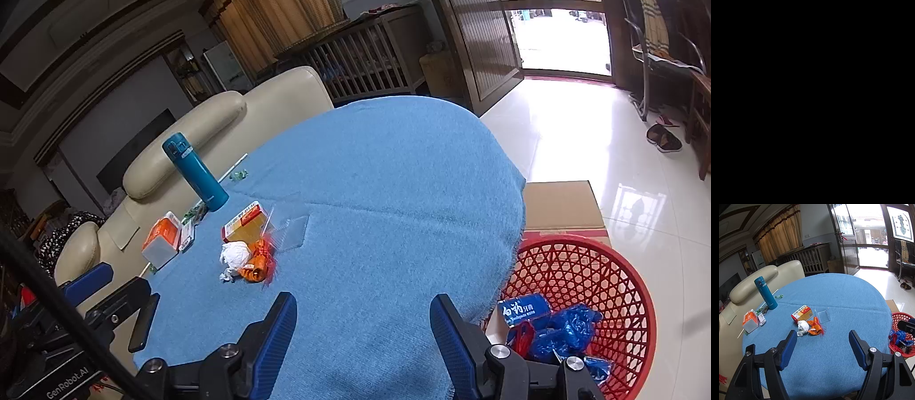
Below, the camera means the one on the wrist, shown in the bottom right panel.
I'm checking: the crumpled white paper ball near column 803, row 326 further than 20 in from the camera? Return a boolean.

False

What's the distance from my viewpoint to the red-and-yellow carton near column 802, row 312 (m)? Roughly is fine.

0.37 m

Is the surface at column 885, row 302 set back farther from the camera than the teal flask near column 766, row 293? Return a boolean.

False

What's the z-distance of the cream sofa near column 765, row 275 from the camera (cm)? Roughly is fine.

69 cm

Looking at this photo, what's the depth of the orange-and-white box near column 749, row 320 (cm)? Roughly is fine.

41 cm

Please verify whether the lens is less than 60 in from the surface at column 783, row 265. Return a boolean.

True

